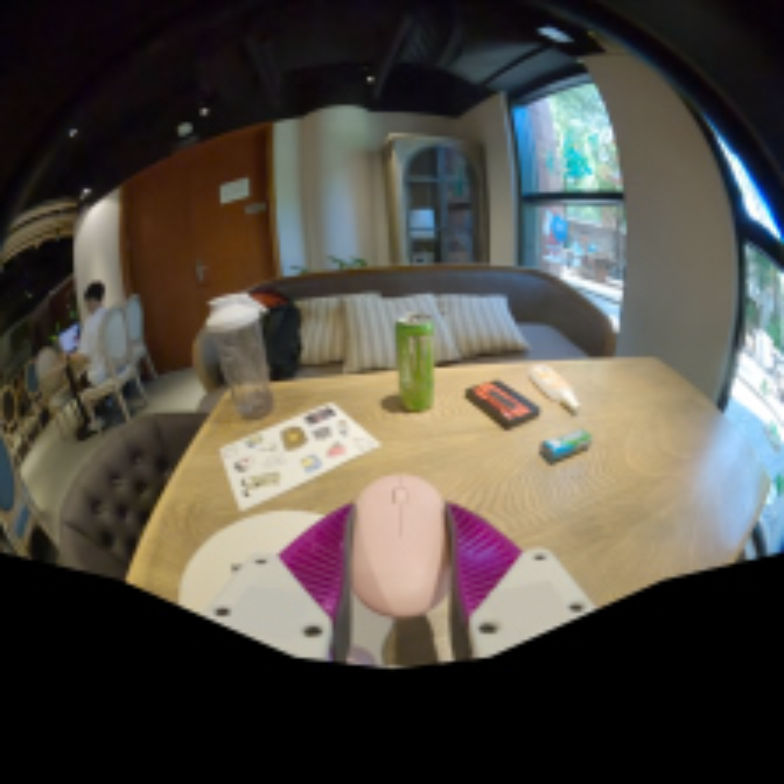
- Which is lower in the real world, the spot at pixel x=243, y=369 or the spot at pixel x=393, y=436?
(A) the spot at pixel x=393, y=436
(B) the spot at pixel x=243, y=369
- A
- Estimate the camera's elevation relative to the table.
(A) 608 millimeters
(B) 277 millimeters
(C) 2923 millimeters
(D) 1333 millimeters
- B
